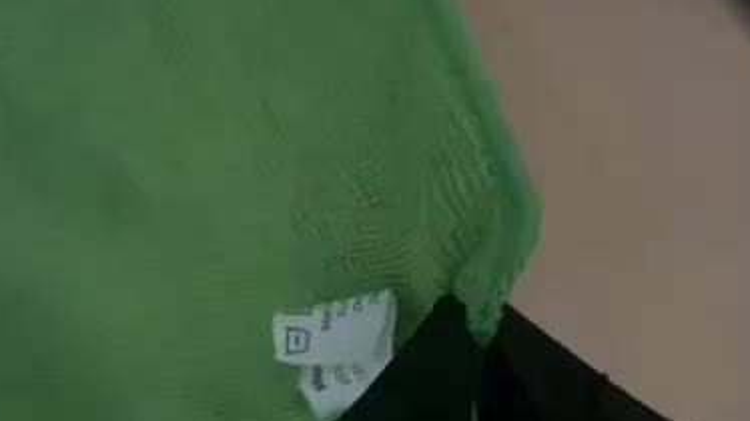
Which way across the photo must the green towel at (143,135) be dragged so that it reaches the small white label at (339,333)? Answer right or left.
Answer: right
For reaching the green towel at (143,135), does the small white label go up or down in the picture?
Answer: up
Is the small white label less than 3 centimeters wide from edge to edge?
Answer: yes
